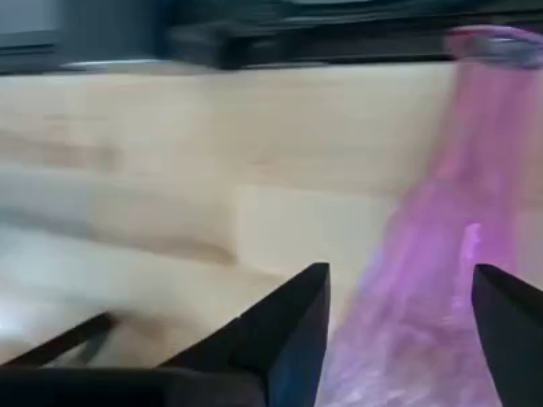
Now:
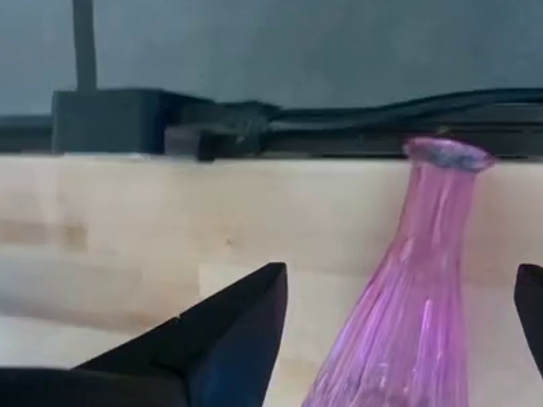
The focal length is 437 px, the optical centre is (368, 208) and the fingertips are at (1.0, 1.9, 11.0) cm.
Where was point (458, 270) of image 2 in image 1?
[512, 191]
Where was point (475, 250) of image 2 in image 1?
[534, 166]
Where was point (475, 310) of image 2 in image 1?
[531, 235]
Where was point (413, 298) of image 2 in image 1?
[454, 225]
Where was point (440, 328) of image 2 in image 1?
[486, 255]
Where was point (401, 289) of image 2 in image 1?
[443, 211]
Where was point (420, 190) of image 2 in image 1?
[468, 95]
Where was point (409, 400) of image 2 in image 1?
[449, 329]
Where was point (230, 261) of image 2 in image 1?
[264, 183]
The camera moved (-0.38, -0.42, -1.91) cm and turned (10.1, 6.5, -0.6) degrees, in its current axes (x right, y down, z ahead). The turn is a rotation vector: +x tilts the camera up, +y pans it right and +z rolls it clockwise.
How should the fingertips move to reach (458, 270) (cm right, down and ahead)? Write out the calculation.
Same point in image 1: (512, 191)
Lens distortion: small
With the camera's turn undone = (512, 191) rotated by (-10.1, -6.5, 0.6) degrees = (459, 269)
Disparity in x = 459 - 458 = 1 px, too small to triangulate
Depth ≈ 17.1 cm
Right of the camera = (x - centre x) * depth / focal length = (458 - 368) * 17.1 / 437 = 3.5 cm
Down from the camera = (y - centre y) * depth / focal length = (270 - 208) * 17.1 / 437 = 2.4 cm
Offset = (right, down, depth) - fingertips = (3.5, 2.4, 17.1) - (1.0, 1.9, 11.0) = (2.5, 0.5, 6.1) cm
Would the fingertips close on that exact spot? no
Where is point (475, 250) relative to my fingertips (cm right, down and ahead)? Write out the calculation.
Same point in image 1: (534, 166)
Lens distortion: small
With the camera's turn undone = (534, 166) rotated by (-10.1, -6.5, 0.6) degrees = (479, 245)
Disparity in y = 245 - 250 = -5 px, too small to triangulate
Depth ≈ 18.0 cm
Right of the camera = (x - centre x) * depth / focal length = (475 - 368) * 18.0 / 437 = 4.4 cm
Down from the camera = (y - centre y) * depth / focal length = (250 - 208) * 18.0 / 437 = 1.7 cm
Offset = (right, down, depth) - fingertips = (4.4, 1.7, 18.0) - (1.0, 1.9, 11.0) = (3.4, -0.2, 7.0) cm
Would the fingertips close on that exact spot? no
